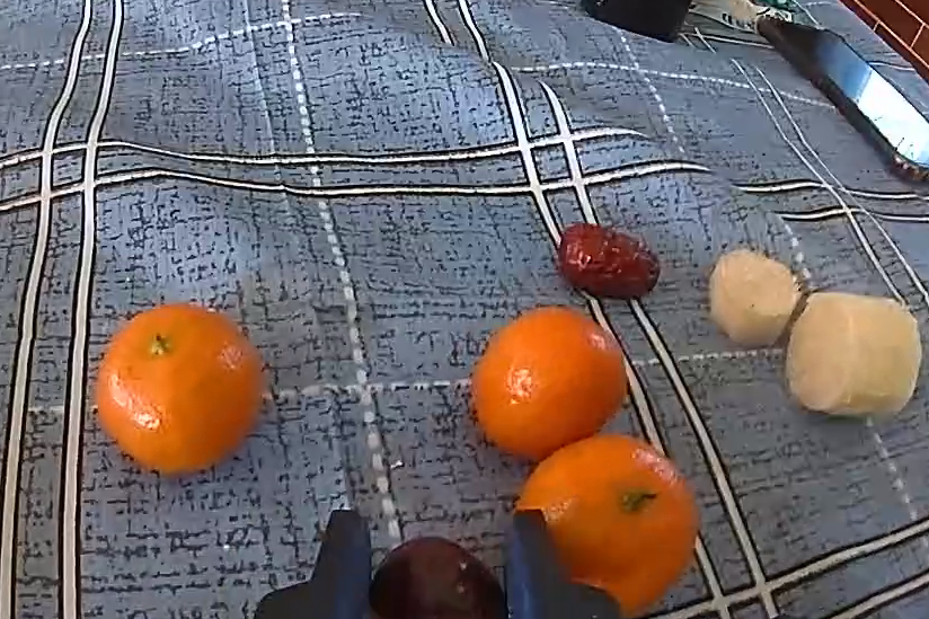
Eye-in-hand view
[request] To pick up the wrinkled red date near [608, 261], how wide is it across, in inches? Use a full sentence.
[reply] The wrinkled red date near [608, 261] is roughly 0.8 in across.
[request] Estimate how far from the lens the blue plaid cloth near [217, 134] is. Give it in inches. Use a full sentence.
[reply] From the viewpoint of this photo, the blue plaid cloth near [217, 134] is 8.1 in away.
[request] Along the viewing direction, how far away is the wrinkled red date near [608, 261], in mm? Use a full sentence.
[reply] Measured from the camera, the wrinkled red date near [608, 261] is 187 mm away.
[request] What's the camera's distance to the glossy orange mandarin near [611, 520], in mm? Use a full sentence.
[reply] The estimated depth of the glossy orange mandarin near [611, 520] from the camera is 122 mm.
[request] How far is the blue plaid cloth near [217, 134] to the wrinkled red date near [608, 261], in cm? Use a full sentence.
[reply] Measured point to point, the blue plaid cloth near [217, 134] and the wrinkled red date near [608, 261] are 12.7 cm apart.
